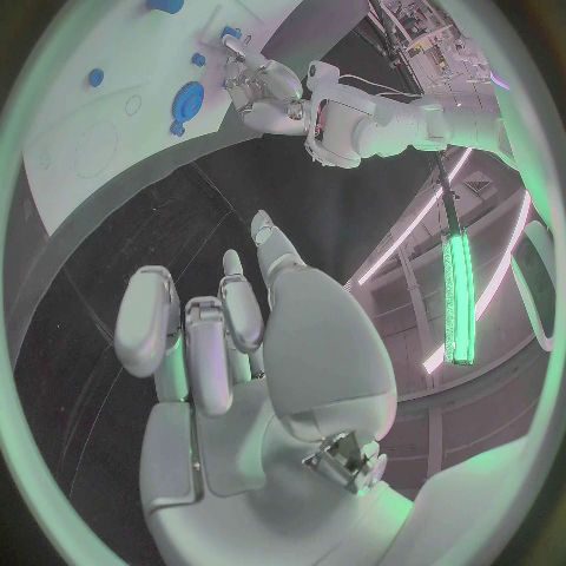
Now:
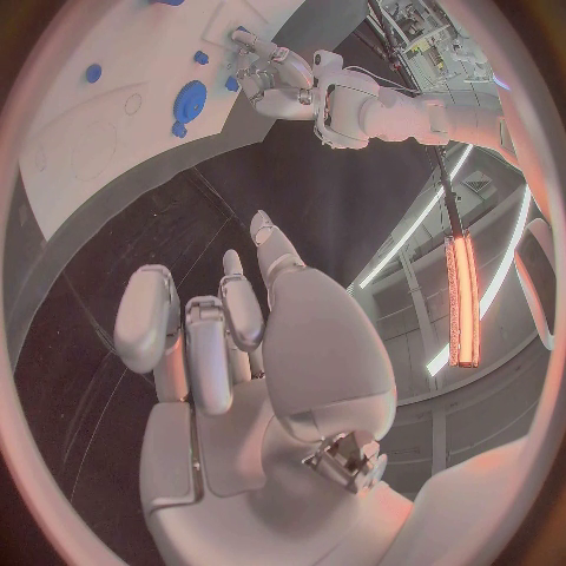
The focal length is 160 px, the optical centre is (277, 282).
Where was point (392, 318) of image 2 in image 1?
[390, 316]
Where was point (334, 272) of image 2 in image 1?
[332, 269]
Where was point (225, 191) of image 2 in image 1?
[224, 186]
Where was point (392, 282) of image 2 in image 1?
[390, 279]
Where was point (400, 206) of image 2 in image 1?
[399, 204]
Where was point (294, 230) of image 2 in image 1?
[292, 225]
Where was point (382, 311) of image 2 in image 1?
[380, 308]
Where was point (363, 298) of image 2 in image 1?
[362, 295]
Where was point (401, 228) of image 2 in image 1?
[400, 225]
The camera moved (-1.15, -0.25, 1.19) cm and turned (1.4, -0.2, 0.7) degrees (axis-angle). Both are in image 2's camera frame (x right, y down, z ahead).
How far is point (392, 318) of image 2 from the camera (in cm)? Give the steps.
Match in image 1: (390, 316)
Lens distortion: too large to triangulate
Estimated depth ≈ 233.3 cm
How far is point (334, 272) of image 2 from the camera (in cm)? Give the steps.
Match in image 1: (332, 269)
Lens distortion: small
Without the rotation = (332, 269) rotated by (-1.4, 0.2, -0.7) degrees = (332, 272)
Parallax in x = 332 - 334 = -2 px, too small to triangulate
Estimated depth ≈ 139.4 cm
